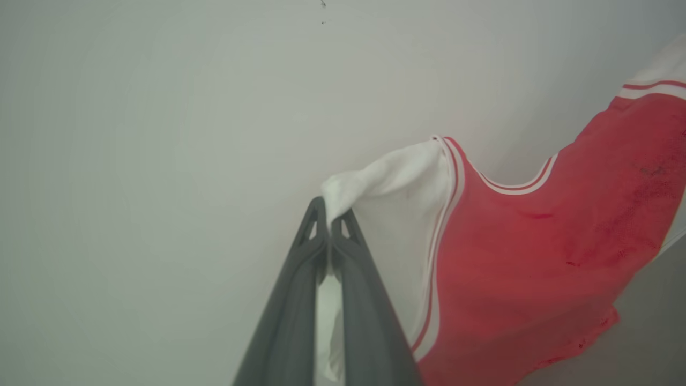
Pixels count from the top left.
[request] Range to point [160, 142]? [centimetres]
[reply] 24.9 centimetres from the camera.
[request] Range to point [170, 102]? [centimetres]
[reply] 24.2 centimetres from the camera.
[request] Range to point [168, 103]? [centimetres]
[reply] 24.1 centimetres from the camera.
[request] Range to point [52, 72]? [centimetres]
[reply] 21.0 centimetres from the camera.
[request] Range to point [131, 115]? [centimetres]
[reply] 23.5 centimetres from the camera.
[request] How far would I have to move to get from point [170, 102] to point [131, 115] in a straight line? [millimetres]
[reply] About 36 millimetres apart.
